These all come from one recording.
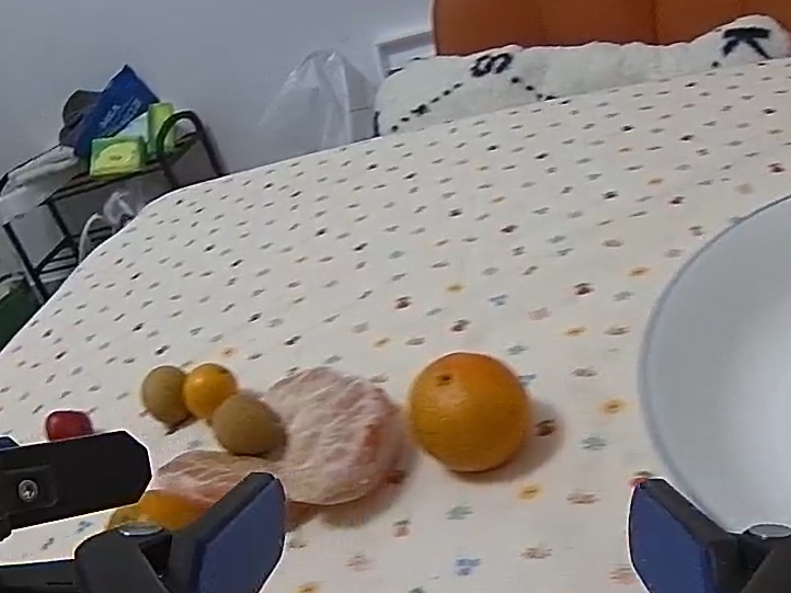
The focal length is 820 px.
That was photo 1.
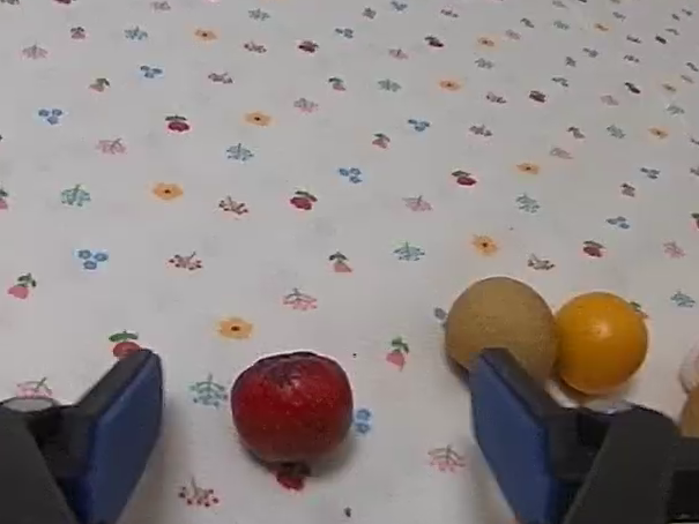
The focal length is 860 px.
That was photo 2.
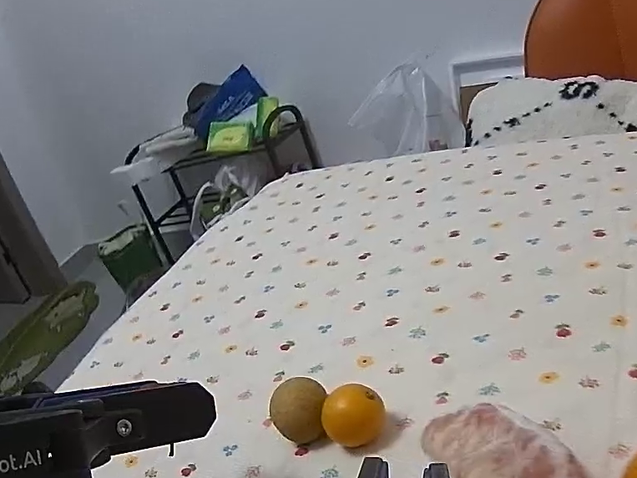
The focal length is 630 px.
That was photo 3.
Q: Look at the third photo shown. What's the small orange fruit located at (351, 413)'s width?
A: 2.6 cm
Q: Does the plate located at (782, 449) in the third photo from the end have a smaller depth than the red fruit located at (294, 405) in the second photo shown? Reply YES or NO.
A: NO
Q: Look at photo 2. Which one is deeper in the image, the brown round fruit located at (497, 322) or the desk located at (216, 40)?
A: the desk
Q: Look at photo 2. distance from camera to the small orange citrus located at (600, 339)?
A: 19.4 cm
